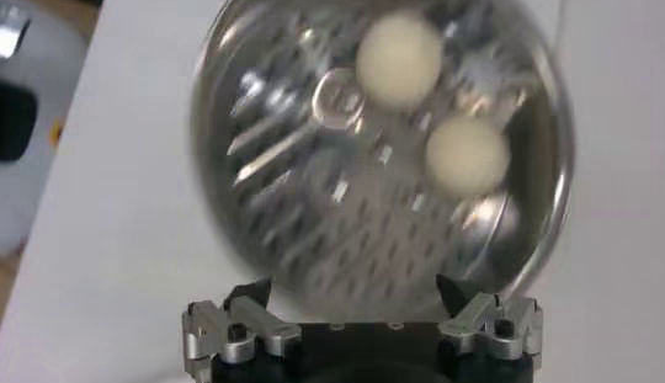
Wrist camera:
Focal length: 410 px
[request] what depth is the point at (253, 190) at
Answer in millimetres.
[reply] approx. 325 millimeters
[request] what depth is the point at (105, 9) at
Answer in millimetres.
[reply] approx. 451 millimeters
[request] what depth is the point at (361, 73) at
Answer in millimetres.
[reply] approx. 347 millimeters
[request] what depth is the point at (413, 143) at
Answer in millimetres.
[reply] approx. 365 millimeters
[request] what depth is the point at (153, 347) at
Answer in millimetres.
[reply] approx. 429 millimeters
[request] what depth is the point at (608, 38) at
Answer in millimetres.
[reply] approx. 606 millimeters
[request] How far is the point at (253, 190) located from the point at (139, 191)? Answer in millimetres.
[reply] approx. 185 millimeters
